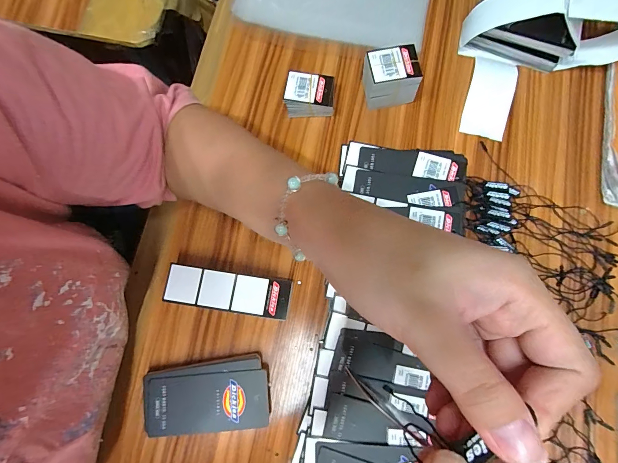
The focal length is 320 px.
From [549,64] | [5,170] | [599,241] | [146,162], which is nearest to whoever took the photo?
[5,170]

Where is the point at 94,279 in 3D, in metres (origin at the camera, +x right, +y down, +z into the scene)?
(-0.155, 0.035, 0.230)

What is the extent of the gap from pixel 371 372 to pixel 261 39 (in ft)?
1.282

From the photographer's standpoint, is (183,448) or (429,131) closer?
(183,448)

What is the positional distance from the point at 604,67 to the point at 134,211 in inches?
24.55

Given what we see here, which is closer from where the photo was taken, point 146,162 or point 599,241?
point 146,162

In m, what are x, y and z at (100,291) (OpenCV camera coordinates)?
(-0.153, 0.044, 0.232)

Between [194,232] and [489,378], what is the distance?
301mm

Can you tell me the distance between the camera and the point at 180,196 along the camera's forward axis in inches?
11.03

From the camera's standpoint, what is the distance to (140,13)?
0.391 meters

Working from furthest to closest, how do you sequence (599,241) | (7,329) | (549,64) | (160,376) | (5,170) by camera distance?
(549,64)
(599,241)
(160,376)
(7,329)
(5,170)

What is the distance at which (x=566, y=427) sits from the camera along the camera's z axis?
0.297 meters

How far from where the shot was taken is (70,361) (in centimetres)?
20.5

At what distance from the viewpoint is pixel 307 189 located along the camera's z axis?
155mm

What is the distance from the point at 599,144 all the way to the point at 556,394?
38.3cm

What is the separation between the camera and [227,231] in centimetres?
33.9

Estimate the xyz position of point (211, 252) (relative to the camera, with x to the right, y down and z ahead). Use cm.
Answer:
(-10.4, 2.2, 33.7)

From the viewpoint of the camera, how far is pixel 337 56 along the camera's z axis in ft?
1.241

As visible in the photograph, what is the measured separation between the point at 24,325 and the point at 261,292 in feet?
0.556

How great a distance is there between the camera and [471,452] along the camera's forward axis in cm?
11.1

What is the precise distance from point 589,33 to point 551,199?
0.210 metres

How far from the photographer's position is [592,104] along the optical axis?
0.367 meters

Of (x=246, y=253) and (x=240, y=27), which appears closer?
(x=246, y=253)
